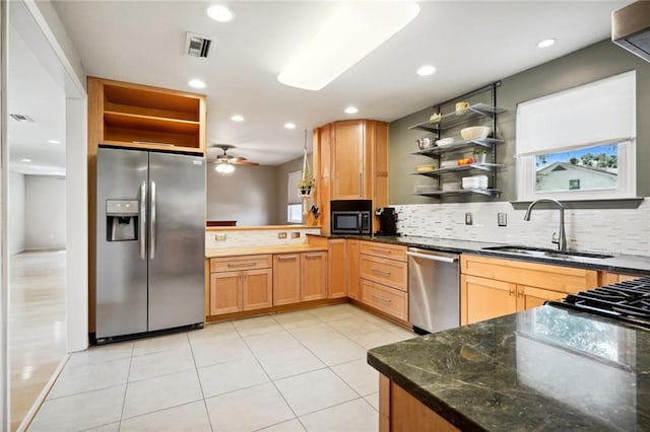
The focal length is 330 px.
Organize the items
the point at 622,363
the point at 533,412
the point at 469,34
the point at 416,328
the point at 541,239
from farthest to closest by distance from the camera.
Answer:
the point at 416,328 > the point at 541,239 > the point at 469,34 > the point at 622,363 > the point at 533,412

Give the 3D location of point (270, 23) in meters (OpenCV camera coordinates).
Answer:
(-0.37, -1.32, 2.26)

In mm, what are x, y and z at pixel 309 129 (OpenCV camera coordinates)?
(-241, -1327, 5051)

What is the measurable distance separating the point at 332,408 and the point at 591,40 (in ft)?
10.3

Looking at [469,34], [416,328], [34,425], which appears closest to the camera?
[34,425]

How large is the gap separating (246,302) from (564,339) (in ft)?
10.7

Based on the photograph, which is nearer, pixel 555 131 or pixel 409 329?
pixel 555 131

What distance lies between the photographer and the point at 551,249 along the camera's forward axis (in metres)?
2.68

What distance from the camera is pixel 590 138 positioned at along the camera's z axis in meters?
2.53

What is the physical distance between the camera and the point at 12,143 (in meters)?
6.02

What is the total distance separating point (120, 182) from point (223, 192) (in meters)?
5.59

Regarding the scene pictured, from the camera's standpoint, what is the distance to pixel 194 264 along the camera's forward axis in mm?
3338

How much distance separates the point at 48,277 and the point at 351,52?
21.7 ft

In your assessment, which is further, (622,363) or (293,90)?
(293,90)

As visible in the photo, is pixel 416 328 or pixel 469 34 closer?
pixel 469 34

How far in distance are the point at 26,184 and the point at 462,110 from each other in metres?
12.2

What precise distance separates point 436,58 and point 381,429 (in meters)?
2.74

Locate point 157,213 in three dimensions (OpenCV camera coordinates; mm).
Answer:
(-1606, -24, 3178)

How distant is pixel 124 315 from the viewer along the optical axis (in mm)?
3053

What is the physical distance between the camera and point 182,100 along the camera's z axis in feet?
11.8

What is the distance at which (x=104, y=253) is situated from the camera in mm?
2988

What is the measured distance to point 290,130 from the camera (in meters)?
5.16

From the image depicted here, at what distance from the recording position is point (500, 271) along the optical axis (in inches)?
97.3
